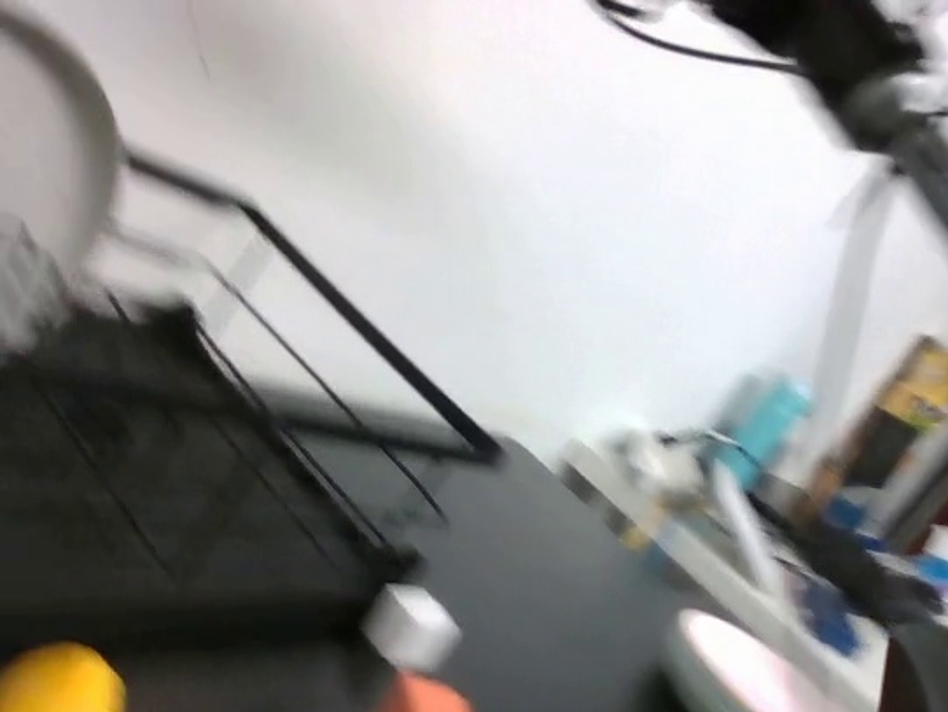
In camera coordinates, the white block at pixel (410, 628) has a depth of 0.633 meters.
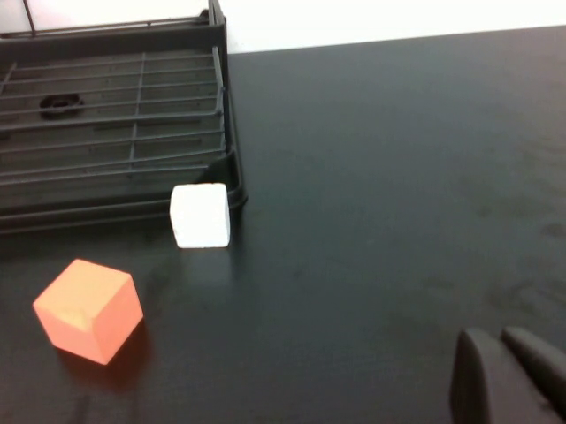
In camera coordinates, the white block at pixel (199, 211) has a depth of 0.366 meters.
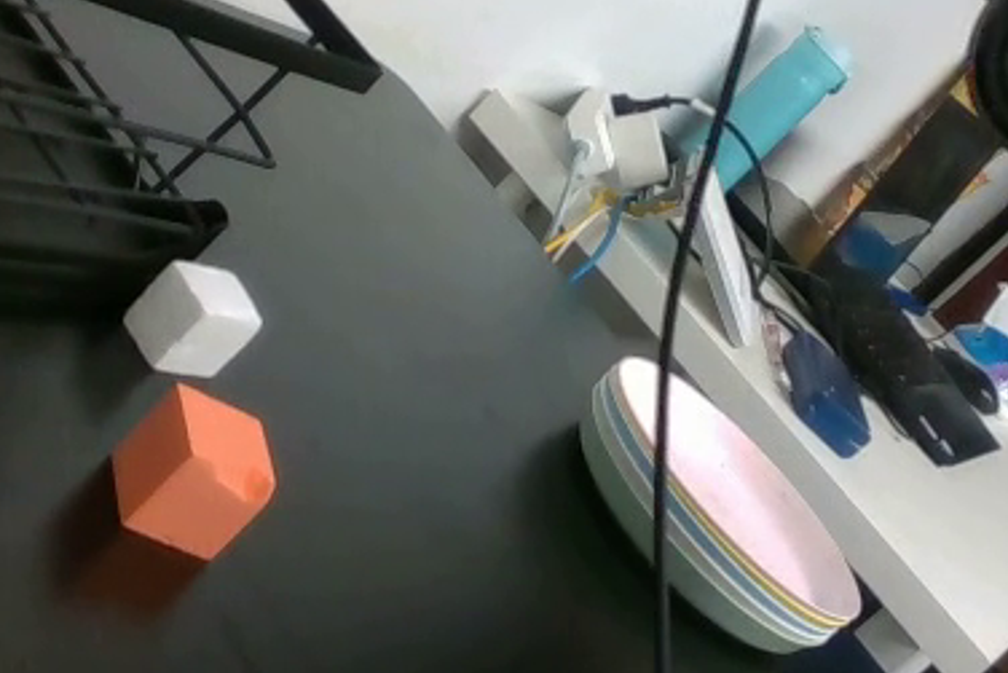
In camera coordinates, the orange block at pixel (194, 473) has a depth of 0.520 meters.
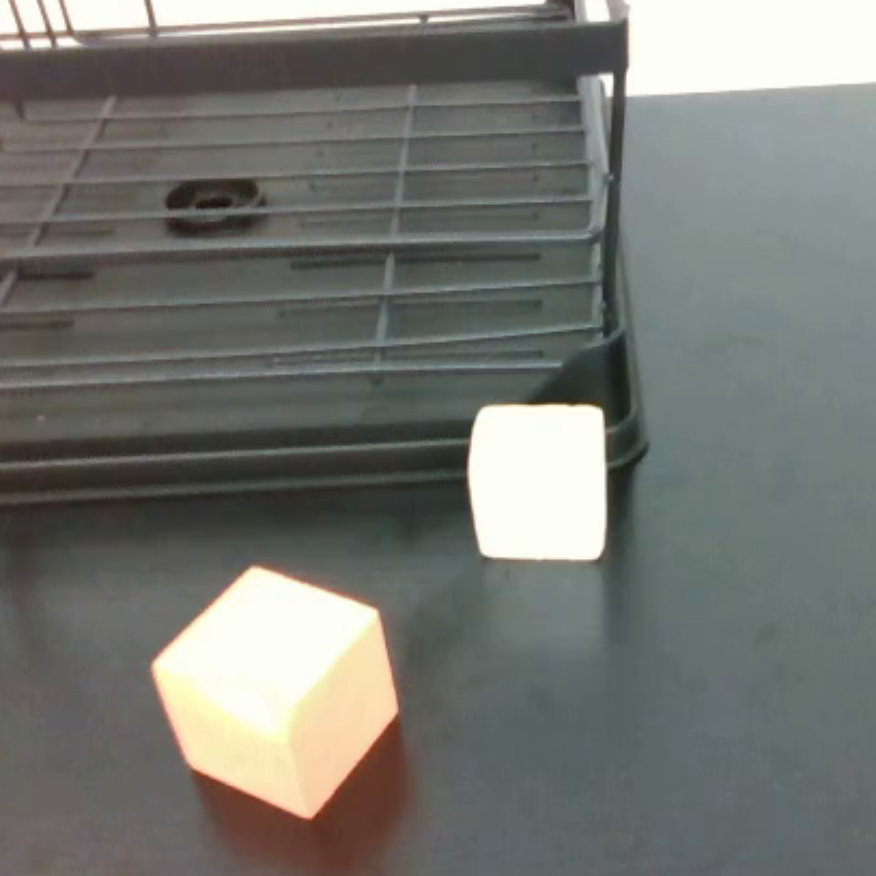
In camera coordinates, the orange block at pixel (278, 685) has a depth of 0.298 meters.
